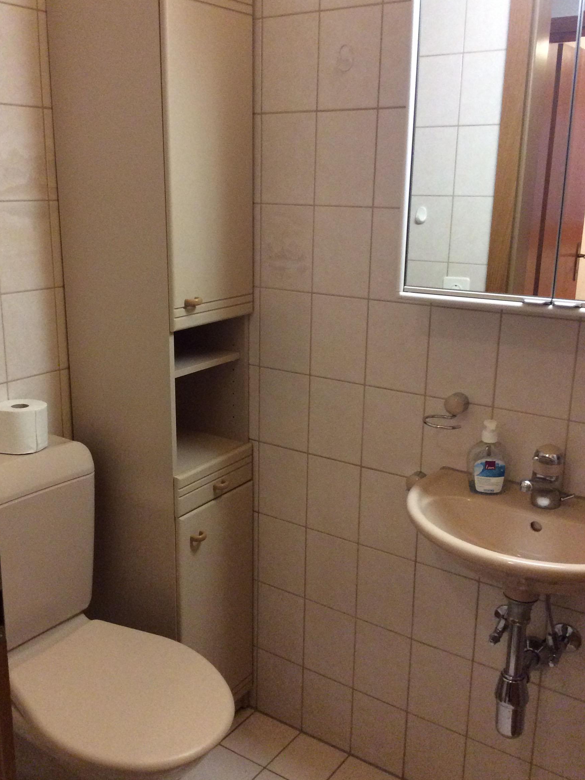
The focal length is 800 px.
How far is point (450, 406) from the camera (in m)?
1.63
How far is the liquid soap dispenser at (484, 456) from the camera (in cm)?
163.2
